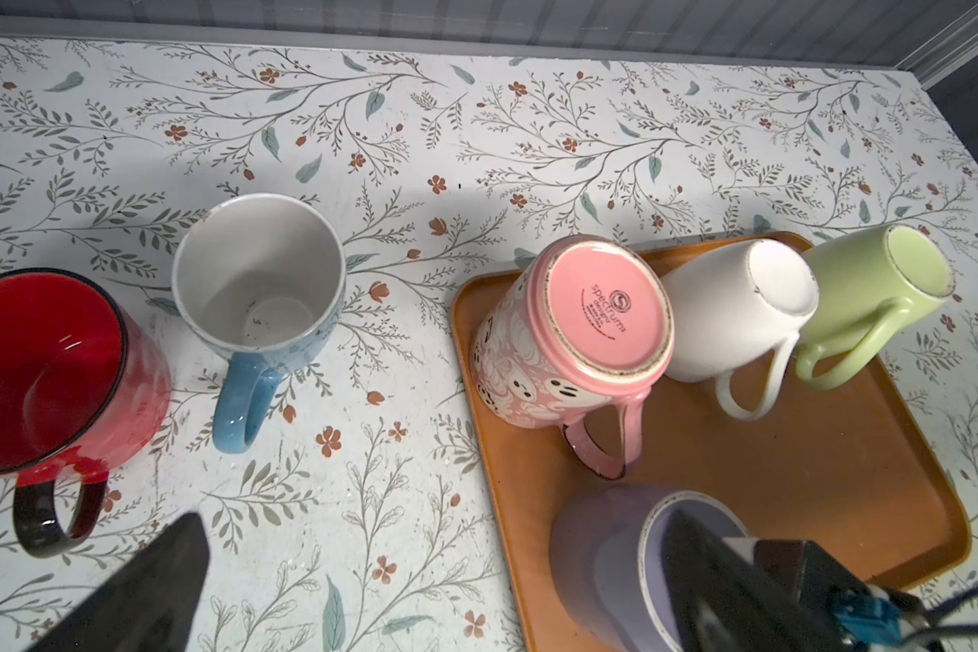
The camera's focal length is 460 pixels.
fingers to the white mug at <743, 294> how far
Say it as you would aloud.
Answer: Twenty-eight centimetres
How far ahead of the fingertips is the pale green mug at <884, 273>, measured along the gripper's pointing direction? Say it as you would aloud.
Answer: Twenty-two centimetres
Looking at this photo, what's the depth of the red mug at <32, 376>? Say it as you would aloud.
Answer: Twenty-seven centimetres
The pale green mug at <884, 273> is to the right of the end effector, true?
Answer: Yes
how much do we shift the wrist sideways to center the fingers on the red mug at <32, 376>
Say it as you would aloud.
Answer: Left by twenty-three centimetres
